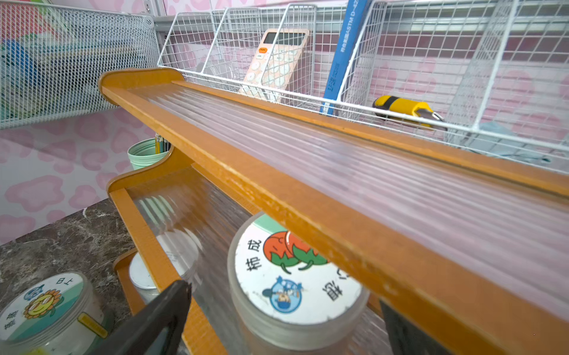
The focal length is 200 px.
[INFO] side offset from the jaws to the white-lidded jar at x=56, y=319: left: 26.5 cm
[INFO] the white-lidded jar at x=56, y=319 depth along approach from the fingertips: 7.3 cm
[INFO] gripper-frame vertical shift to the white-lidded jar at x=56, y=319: down: 15.3 cm
